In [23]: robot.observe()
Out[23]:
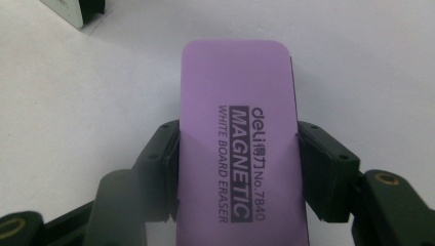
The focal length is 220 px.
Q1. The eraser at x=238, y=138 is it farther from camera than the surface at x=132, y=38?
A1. Nope.

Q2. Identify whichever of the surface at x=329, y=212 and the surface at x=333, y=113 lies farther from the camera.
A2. The surface at x=333, y=113 is farther.

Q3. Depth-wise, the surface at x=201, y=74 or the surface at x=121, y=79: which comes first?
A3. Looks like the surface at x=201, y=74.

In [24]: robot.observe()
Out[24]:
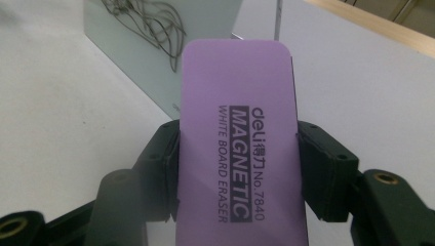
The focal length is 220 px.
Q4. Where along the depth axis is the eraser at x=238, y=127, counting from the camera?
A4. 3.4 inches.

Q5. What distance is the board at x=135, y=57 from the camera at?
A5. Roughly 8.6 inches from the viewpoint.

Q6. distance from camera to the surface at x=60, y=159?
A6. Estimated at 7.1 inches.

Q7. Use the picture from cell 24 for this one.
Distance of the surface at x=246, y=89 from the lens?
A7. The camera is 3.4 inches from the surface at x=246, y=89.

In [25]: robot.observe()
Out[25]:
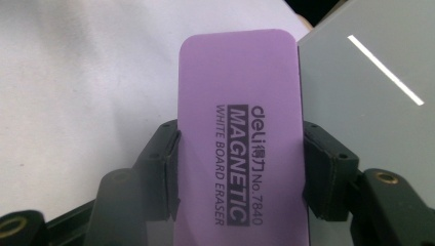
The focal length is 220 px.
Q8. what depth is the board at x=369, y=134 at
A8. It's 3.6 inches away.

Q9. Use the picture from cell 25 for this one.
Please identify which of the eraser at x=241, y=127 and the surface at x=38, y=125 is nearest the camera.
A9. It's the eraser at x=241, y=127.

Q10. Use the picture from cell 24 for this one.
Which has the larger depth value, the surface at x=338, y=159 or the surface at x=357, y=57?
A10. the surface at x=357, y=57

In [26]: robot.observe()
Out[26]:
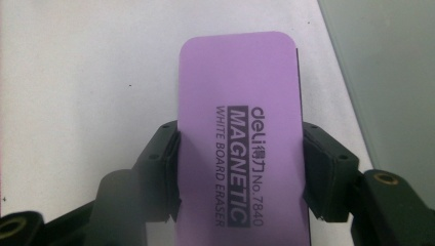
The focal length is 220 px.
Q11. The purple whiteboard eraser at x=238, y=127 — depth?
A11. Looks like 3.1 inches.

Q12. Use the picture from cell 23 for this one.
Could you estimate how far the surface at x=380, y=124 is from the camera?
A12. Its depth is about 5.5 inches.

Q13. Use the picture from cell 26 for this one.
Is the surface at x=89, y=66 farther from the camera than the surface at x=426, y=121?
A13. Yep.

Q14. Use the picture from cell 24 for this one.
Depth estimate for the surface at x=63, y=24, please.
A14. Roughly 11.5 inches from the viewpoint.

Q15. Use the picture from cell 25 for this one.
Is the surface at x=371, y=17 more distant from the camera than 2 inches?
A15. Yep.

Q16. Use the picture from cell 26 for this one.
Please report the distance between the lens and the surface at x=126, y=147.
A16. 4.7 inches.

